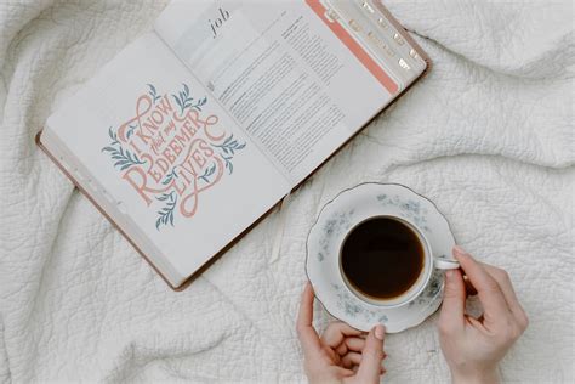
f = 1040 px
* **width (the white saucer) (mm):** 150
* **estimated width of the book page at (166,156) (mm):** 158
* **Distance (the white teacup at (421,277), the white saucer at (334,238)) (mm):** 96
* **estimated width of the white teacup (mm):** 88
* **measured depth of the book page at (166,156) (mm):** 1088
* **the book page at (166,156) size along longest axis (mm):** 222
